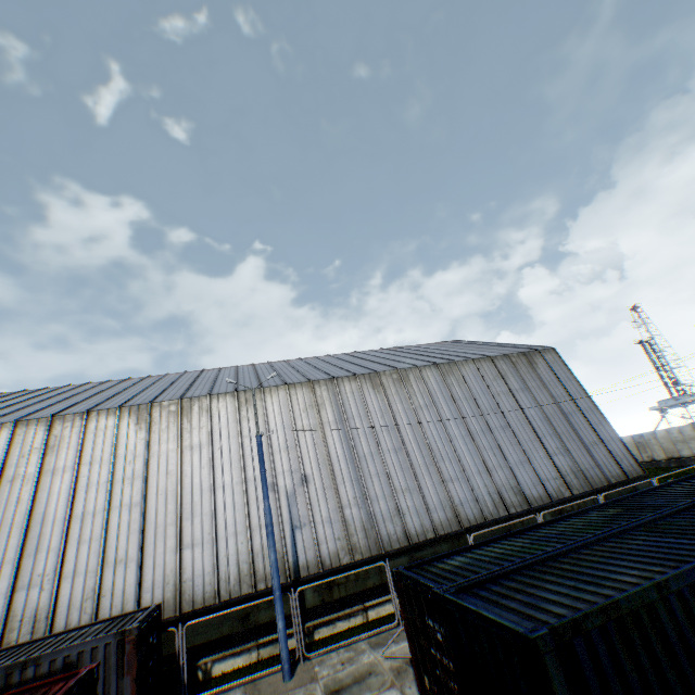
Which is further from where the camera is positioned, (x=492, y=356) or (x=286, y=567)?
(x=492, y=356)

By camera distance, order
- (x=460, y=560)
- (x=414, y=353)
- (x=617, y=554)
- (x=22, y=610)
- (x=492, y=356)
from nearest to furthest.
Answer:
(x=617, y=554) → (x=460, y=560) → (x=22, y=610) → (x=492, y=356) → (x=414, y=353)

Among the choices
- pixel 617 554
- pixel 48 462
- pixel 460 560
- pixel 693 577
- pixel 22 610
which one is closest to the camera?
pixel 693 577

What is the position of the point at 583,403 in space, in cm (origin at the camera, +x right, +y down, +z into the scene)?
(1610, 381, 2369)

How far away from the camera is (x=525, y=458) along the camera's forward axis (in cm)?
2038

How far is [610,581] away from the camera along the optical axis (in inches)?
222

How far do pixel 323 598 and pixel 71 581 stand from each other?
32.9 ft

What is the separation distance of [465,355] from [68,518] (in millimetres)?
24555

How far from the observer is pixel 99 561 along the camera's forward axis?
1418 cm

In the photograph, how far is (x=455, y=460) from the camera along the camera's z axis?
1953 cm

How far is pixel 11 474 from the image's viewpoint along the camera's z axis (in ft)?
50.8

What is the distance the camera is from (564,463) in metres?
20.6

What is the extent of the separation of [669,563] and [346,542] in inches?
507

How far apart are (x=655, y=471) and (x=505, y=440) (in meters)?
24.5

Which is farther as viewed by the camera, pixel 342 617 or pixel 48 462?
pixel 48 462

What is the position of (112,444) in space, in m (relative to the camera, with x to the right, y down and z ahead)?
(-11.46, 4.74, 16.94)

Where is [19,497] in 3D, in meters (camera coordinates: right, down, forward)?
(-14.19, 6.50, 15.02)

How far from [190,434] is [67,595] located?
729 centimetres

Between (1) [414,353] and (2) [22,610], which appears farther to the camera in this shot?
(1) [414,353]

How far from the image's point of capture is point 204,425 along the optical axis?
18.3 metres

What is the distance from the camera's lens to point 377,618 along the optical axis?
46.7 ft

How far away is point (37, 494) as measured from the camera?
49.9ft

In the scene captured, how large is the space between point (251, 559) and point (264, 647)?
3.05 m
